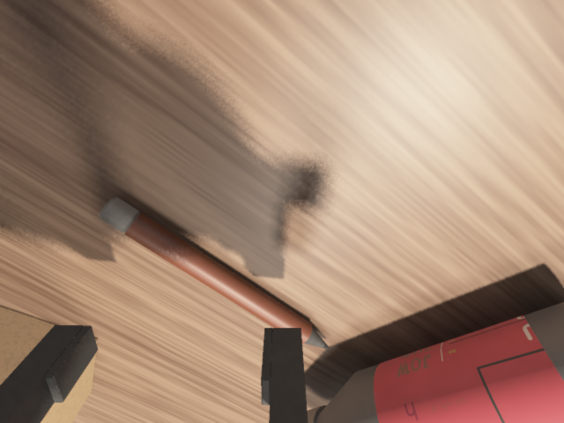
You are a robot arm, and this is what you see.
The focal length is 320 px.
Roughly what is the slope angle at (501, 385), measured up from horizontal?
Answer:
about 74 degrees
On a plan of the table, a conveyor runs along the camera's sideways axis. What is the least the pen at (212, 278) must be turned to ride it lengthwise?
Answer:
about 39 degrees
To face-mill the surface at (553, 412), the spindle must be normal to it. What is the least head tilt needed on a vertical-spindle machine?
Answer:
about 53 degrees
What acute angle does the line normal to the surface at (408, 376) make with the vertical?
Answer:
about 79 degrees
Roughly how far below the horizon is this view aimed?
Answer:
about 56 degrees
